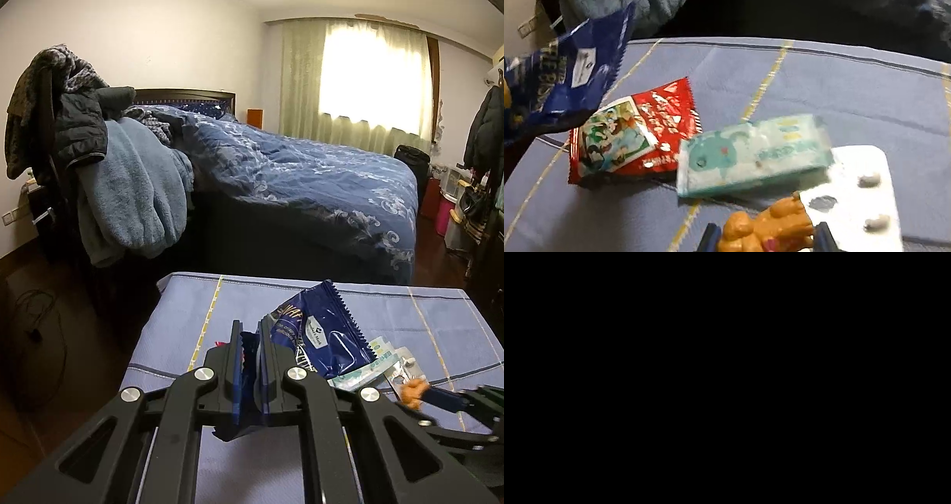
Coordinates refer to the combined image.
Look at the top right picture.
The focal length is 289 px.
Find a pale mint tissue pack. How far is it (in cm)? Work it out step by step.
Location: (753, 155)
Opposite edges: (677, 169), (829, 138)
Size in pixels = sqrt((829 - 677)^2 + (169 - 138)^2) = 155 px
Real size ≈ 9.5 cm
Depth = focal length * real size / size in pixels = 289 * 9.5 / 155 = 17.7 cm
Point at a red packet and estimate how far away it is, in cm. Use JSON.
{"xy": [632, 136], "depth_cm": 17.8}
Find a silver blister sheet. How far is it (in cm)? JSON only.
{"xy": [866, 192], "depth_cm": 16.3}
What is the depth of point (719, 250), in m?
0.10
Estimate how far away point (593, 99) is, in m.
0.11
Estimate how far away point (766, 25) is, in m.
0.59
